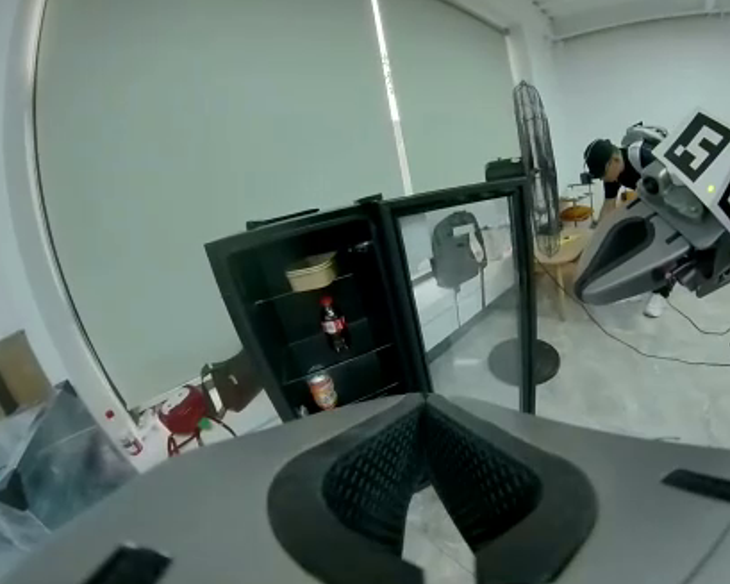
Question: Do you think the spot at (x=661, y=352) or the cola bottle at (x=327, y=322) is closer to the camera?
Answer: It's the cola bottle at (x=327, y=322).

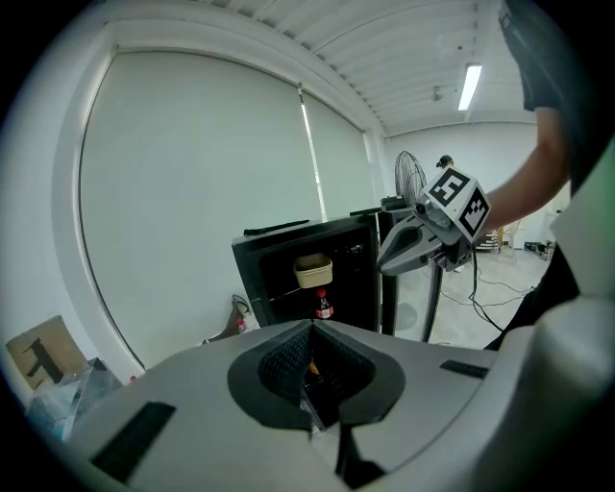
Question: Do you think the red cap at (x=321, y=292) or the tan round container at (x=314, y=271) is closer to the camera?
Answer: It's the tan round container.

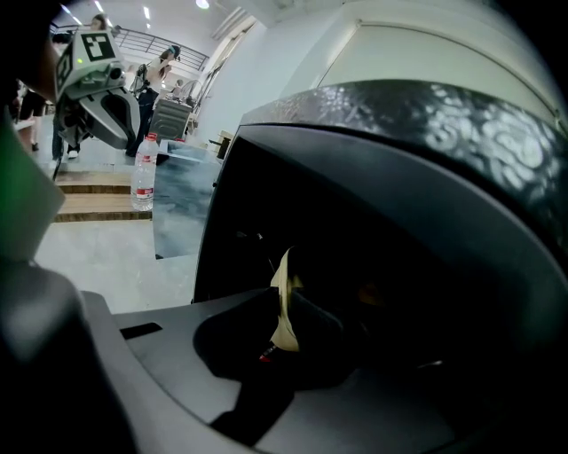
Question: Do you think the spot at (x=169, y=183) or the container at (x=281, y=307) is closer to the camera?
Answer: It's the container at (x=281, y=307).

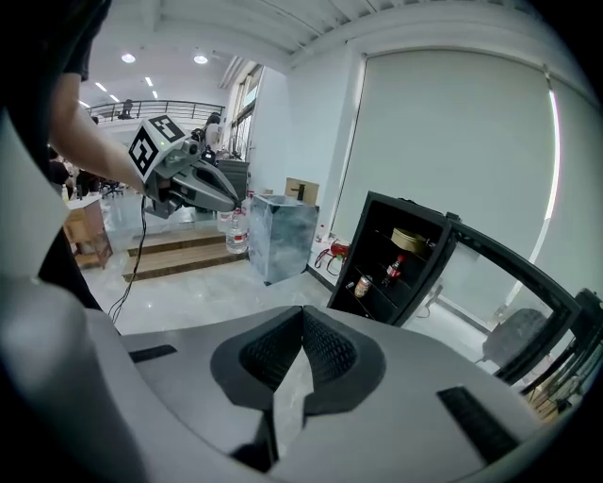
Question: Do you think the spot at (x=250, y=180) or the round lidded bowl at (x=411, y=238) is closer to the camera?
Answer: It's the round lidded bowl at (x=411, y=238).

